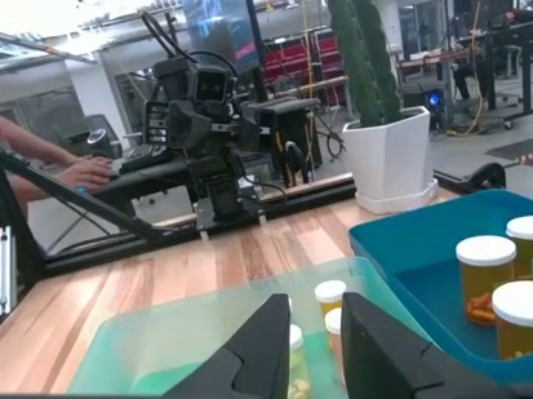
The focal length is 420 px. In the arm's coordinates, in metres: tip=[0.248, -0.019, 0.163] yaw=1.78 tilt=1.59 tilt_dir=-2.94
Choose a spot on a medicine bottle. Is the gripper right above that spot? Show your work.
Medicine bottle: pixel (487, 252)
Where the gripper would land: below the image
Error right in the image ≈ 0.151 m
Error up in the image ≈ 0.220 m
Image right, in the arm's axes = (cos(yaw), sin(yaw)) = (cos(1.78), sin(1.78)) = (-0.208, 0.978)
Image up, in the arm's axes = (-sin(yaw), cos(yaw)) = (-0.978, -0.208)
Move = error right × image right + error up × image up = 0.151 × (-0.208, 0.978) + 0.220 × (-0.978, -0.208) = (-0.247, 0.102) m
Target = tip + move = (0.248, -0.019) + (-0.247, 0.102) = (0.001, 0.083) m
Length of the move = √((-0.247)² + 0.102²) = 0.267 m
Lined up (within 0.02 m)? 0.267 ≥ 0.02, so no
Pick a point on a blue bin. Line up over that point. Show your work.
Blue bin: pixel (407, 243)
Where the gripper would land: below the image
Error right in the image ≈ 0.124 m
Error up in the image ≈ 0.356 m
Image right, in the arm's axes = (cos(yaw), sin(yaw)) = (cos(1.78), sin(1.78)) = (-0.208, 0.978)
Image up, in the arm's axes = (-sin(yaw), cos(yaw)) = (-0.978, -0.208)
Move = error right × image right + error up × image up = 0.124 × (-0.208, 0.978) + 0.356 × (-0.978, -0.208) = (-0.374, 0.047) m
Target = tip + move = (0.248, -0.019) + (-0.374, 0.047) = (-0.126, 0.028) m
Length of the move = √((-0.374)² + 0.047²) = 0.377 m
Lined up to begin with (within 0.02 m)? 0.377 ≥ 0.02, so no
